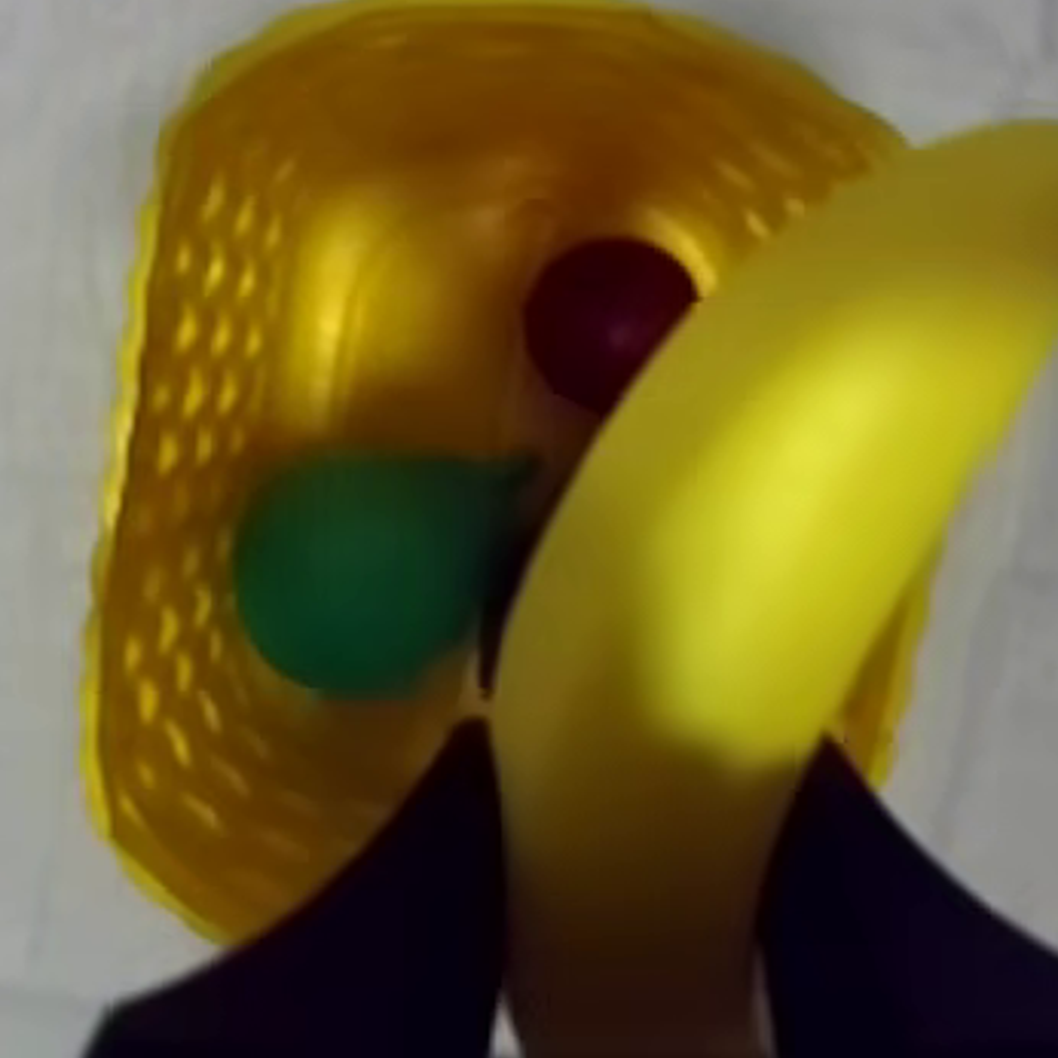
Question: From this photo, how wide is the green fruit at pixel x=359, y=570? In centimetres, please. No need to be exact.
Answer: My estimate is 6 centimetres.

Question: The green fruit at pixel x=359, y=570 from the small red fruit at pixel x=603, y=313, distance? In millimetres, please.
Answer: 87 millimetres or so.

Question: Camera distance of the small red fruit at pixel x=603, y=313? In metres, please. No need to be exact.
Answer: 0.29 metres or so.

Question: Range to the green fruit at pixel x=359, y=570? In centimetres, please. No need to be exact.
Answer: Its depth is about 27 centimetres.

